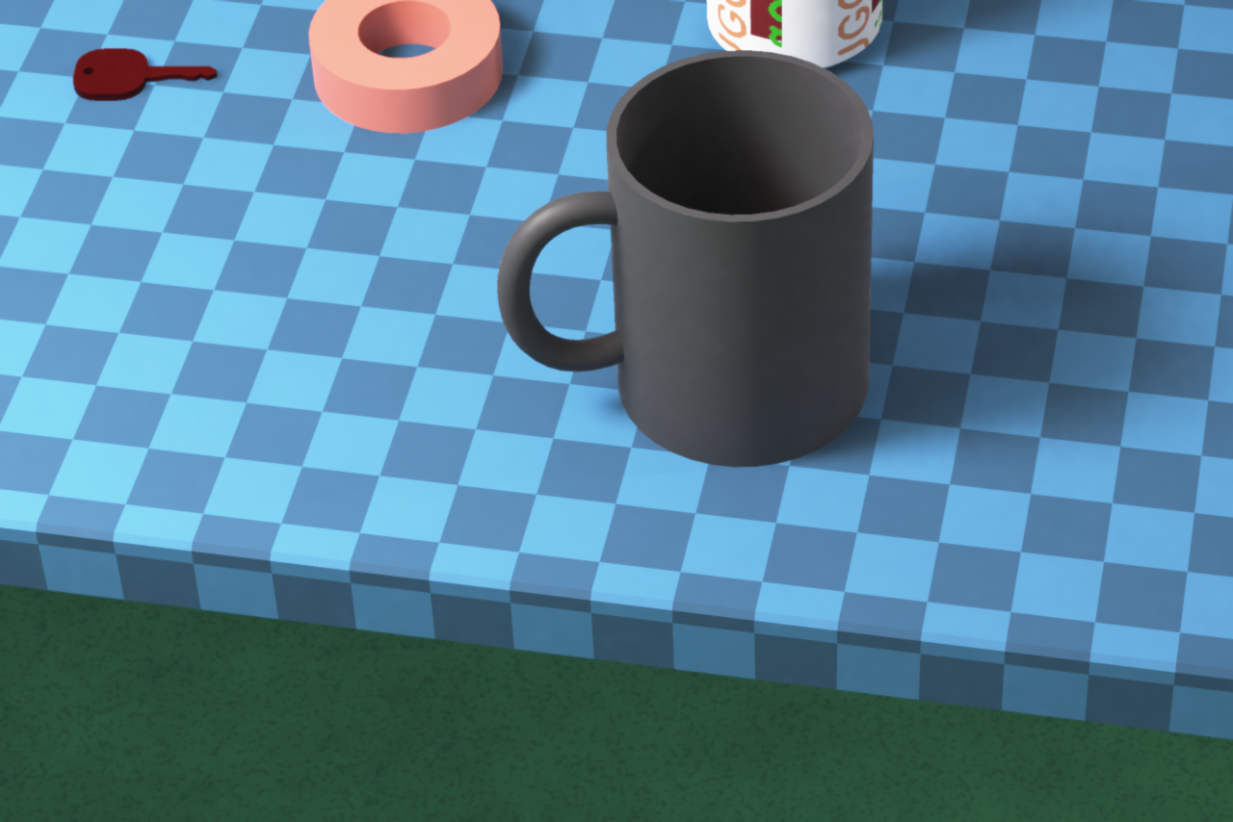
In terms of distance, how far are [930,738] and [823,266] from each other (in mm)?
810

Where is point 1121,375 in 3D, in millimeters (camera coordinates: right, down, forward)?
(158, -11, 1145)

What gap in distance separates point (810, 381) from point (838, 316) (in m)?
0.023

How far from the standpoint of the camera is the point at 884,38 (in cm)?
127.0

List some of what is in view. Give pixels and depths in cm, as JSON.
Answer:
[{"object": "key", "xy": [126, 74], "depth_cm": 126.5}]

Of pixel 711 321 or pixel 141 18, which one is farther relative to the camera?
pixel 141 18

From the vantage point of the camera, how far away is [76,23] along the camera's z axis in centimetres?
129.2

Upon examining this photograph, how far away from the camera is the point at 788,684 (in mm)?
1880

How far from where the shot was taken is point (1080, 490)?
1109mm

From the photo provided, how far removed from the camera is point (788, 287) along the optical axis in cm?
107.3

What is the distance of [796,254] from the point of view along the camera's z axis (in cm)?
106.5

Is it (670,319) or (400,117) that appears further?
(400,117)

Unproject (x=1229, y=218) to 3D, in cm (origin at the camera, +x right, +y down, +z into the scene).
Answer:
(20.0, -6.3, 119.6)

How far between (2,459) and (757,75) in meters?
0.262

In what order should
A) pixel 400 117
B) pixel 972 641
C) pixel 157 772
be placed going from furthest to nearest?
pixel 157 772
pixel 400 117
pixel 972 641

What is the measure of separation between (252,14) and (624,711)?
0.662m

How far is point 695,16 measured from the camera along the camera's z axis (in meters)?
1.282

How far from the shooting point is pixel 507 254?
108.8 centimetres
